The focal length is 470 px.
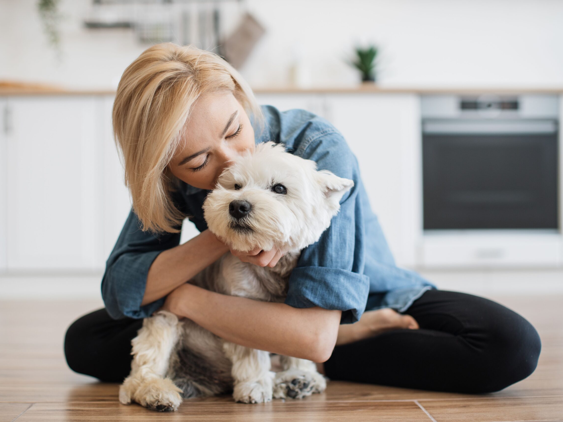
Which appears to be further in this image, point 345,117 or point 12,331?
point 345,117

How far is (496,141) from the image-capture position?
304 cm

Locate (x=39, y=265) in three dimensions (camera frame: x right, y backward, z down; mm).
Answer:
(-1472, -2827, 332)

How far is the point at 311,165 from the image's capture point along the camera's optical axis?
3.47ft

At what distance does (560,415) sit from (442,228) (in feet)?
6.69

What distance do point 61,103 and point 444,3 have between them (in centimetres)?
282

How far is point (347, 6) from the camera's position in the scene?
356 cm

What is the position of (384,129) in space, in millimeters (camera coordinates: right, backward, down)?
(633, -2926, -502)

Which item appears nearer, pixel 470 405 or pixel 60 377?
pixel 470 405

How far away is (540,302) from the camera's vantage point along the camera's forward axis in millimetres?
2694

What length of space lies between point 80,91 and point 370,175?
6.04 ft

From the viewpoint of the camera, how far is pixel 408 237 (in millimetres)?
2930

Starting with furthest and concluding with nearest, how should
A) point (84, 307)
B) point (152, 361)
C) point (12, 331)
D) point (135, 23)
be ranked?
point (135, 23), point (84, 307), point (12, 331), point (152, 361)

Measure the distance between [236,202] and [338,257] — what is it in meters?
0.27

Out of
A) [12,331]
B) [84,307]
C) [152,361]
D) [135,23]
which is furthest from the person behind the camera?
[135,23]

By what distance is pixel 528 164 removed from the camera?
3043mm

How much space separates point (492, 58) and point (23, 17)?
3.51 m

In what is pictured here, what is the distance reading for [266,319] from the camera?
3.43 feet

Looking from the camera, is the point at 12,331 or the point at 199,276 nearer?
the point at 199,276

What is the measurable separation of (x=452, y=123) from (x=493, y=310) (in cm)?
200

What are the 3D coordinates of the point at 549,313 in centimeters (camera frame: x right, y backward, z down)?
(131, -235, 51)

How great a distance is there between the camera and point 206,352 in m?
1.18

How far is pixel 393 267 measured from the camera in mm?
1405
